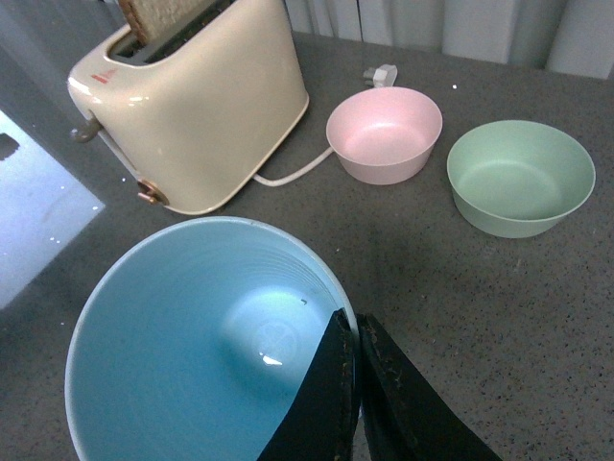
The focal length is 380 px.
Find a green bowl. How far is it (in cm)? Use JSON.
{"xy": [518, 177], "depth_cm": 37.0}
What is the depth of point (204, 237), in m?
0.120
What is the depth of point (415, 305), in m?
0.328
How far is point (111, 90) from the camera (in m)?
0.303
